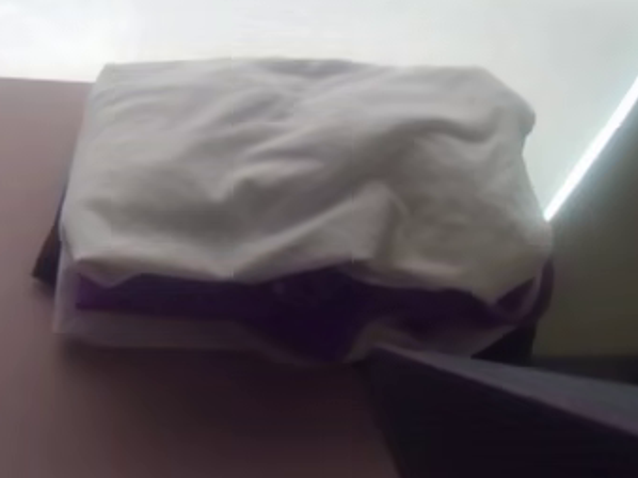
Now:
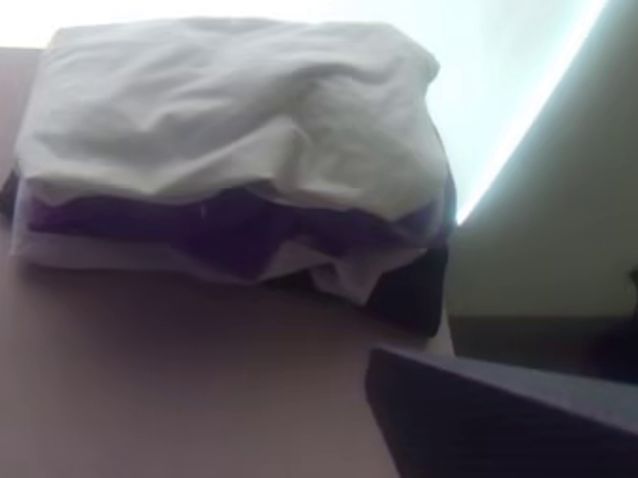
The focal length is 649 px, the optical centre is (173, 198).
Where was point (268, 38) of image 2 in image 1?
[354, 85]
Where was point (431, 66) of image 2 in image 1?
[528, 117]
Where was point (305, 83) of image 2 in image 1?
[402, 143]
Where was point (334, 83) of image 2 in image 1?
[433, 143]
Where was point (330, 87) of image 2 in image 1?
[429, 148]
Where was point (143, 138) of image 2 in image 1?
[216, 209]
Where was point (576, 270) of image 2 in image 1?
[624, 308]
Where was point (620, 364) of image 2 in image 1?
out of view
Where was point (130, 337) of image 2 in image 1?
[190, 427]
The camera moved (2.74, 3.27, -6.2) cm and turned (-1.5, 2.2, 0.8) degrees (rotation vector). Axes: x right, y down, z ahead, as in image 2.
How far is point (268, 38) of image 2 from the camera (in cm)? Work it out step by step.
In image 1: (354, 85)
Lens distortion: too large to triangulate
Estimated depth ≈ 43.8 cm
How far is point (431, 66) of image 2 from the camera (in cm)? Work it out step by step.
In image 1: (528, 117)
Lens distortion: too large to triangulate
Estimated depth ≈ 44.8 cm
